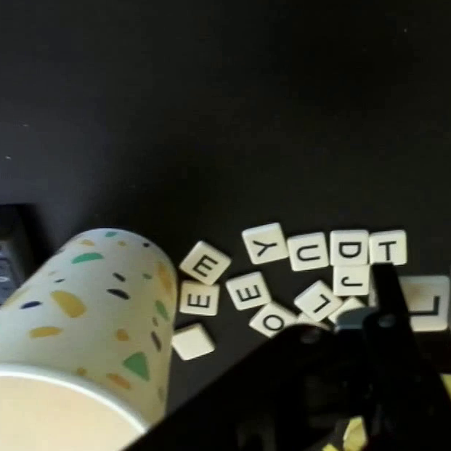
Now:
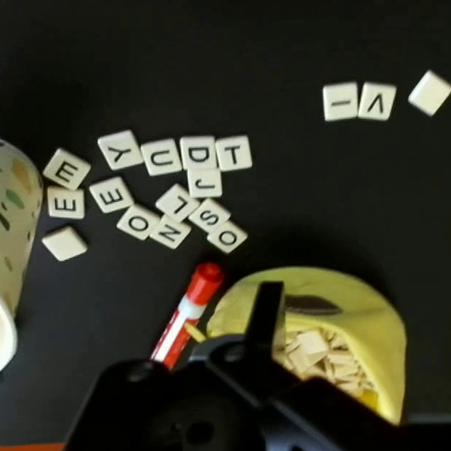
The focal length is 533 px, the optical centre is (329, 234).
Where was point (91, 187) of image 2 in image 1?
[228, 283]
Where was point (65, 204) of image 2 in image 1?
[199, 300]
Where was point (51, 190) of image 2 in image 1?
[185, 285]
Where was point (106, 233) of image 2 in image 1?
[237, 331]
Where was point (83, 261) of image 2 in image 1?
[206, 360]
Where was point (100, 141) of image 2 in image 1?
[245, 234]
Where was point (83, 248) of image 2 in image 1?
[210, 347]
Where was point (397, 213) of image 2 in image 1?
out of view
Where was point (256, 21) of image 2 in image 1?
[435, 109]
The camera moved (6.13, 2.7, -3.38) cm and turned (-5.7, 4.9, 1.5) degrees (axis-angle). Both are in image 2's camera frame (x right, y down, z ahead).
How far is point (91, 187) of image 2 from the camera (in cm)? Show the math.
In image 1: (228, 283)
Lens distortion: small
Corrected for the turn = (228, 283) rotated by (5.7, -4.9, -1.5) degrees = (181, 234)
Disparity in x = 181 - 91 = 90 px
Pixels from centre = 181 - 329 = -148 px
Depth = (focal length * move right - pixels from centre * move ahead) / disparity = (533 * 6.13 - (-148) * (-3.38)) / 90 = (3267.29 - 500.24) / 90 = 2767.05 / 90 = 30.7 cm
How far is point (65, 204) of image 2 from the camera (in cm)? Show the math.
In image 1: (199, 300)
Lens distortion: small
Corrected for the turn = (199, 300) rotated by (5.7, -4.9, -1.5) degrees = (152, 252)
Disparity in x = 152 - 65 = 87 px
Pixels from centre = 152 - 329 = -177 px
Depth = (focal length * move right - pixels from centre * move ahead) / disparity = (533 * 6.13 - (-177) * (-3.38)) / 87 = (3267.29 - 598.26) / 87 = 2669.03 / 87 = 30.7 cm
